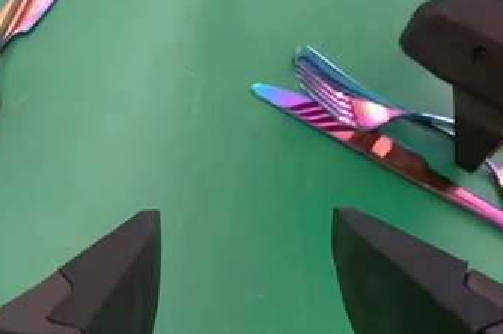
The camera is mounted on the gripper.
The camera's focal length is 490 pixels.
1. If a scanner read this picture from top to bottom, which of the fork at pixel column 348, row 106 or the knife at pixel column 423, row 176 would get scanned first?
The fork.
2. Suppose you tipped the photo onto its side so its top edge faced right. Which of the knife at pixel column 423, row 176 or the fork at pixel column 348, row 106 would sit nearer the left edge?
The knife.
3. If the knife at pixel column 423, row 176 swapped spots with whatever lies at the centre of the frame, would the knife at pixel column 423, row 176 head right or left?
Left.
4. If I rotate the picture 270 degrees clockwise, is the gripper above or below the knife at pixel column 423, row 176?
Below.
